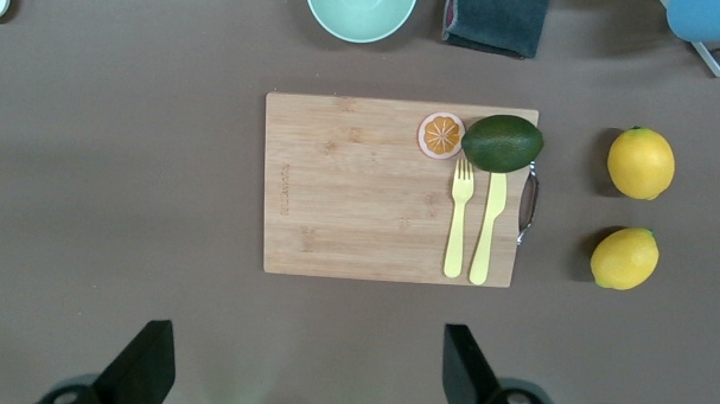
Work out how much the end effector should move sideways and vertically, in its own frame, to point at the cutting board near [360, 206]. Right: 1.4 inches, down: 1.5 inches.
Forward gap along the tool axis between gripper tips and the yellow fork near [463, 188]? 15.7 inches.
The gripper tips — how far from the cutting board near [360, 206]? 16.6 inches.
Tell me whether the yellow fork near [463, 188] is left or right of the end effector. Right.
